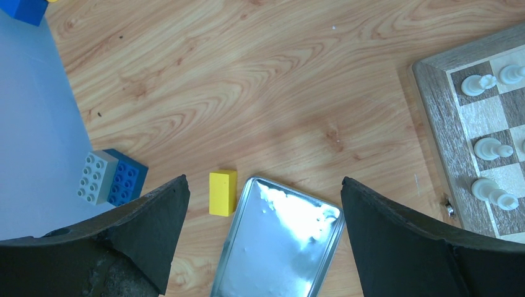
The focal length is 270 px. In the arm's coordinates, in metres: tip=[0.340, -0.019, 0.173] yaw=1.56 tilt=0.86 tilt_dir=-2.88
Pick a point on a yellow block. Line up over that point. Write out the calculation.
Yellow block: at (223, 177)
Going straight down, the gripper lands at: (306, 157)
Gap right in the image ≈ -0.091 m
Gap up in the image ≈ -0.025 m
Image right, in the arm's axes = (cos(yaw), sin(yaw)) = (cos(1.56), sin(1.56)) = (0.011, 1.000)
Image up, in the arm's axes = (-sin(yaw), cos(yaw)) = (-1.000, 0.011)
Move = gap right × image right + gap up × image up = -0.091 × (0.011, 1.000) + (-0.025) × (-1.000, 0.011) = (0.024, -0.091) m
New position = tip + move = (0.340, -0.019) + (0.024, -0.091) = (0.364, -0.110) m
Distance to move = √(0.024² + (-0.091)²) = 0.094 m
Lined up already (within 0.02 m)? 0.094 ≥ 0.02, so no
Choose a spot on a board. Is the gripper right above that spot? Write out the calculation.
Board: at (464, 117)
Going straight down, the gripper lands at: (306, 157)
Gap right in the image ≈ 0.143 m
Gap up in the image ≈ 0.044 m
Image right, in the arm's axes = (cos(yaw), sin(yaw)) = (cos(1.56), sin(1.56)) = (0.011, 1.000)
Image up, in the arm's axes = (-sin(yaw), cos(yaw)) = (-1.000, 0.011)
Move = gap right × image right + gap up × image up = 0.143 × (0.011, 1.000) + 0.044 × (-1.000, 0.011) = (-0.042, 0.143) m
New position = tip + move = (0.340, -0.019) + (-0.042, 0.143) = (0.298, 0.124) m
Distance to move = √((-0.042)² + 0.143²) = 0.149 m
Lined up (within 0.02 m)? 0.149 ≥ 0.02, so no
